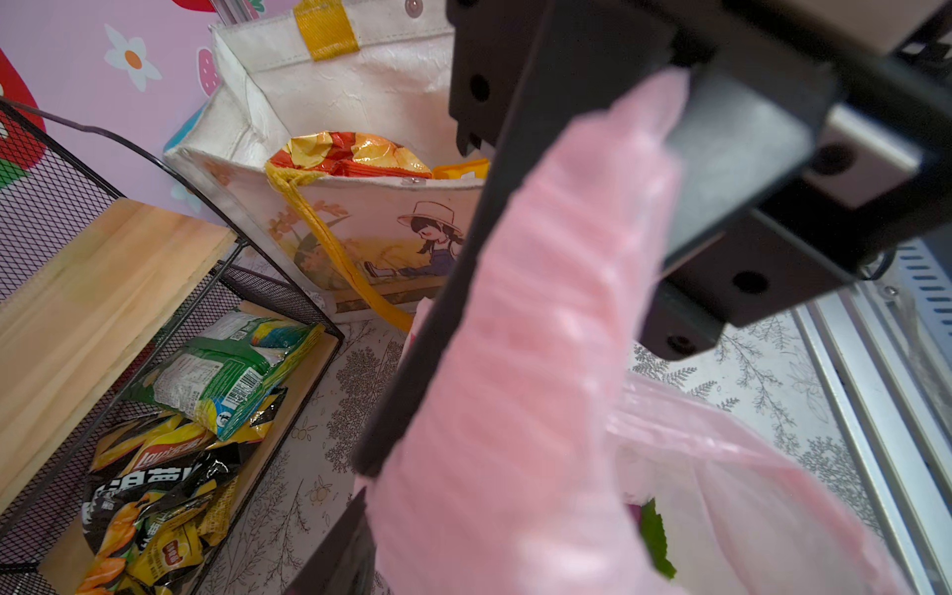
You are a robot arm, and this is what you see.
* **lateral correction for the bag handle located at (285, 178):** left
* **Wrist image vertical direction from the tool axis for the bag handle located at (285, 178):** up
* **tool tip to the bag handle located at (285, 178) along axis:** 14.3 centimetres
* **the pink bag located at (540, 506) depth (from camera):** 4.7 centimetres
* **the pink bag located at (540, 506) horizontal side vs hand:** right
